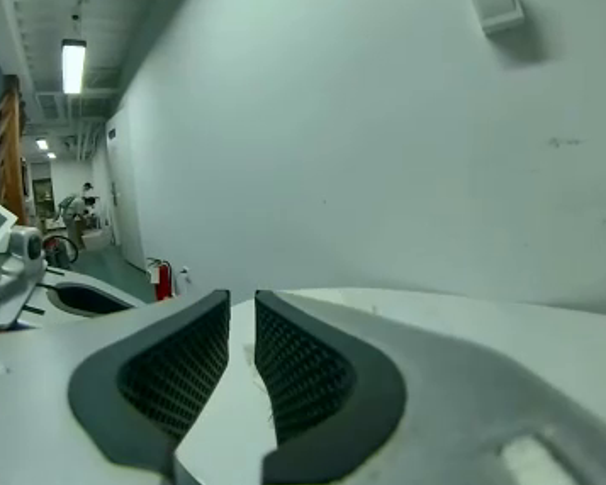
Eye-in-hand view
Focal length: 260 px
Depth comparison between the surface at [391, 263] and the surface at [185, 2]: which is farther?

the surface at [185, 2]

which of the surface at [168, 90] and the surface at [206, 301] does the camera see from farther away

the surface at [168, 90]

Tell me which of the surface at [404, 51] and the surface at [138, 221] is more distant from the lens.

the surface at [138, 221]

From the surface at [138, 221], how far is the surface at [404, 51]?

roughly 111.5 in

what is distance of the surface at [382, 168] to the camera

roughly 24.5 in

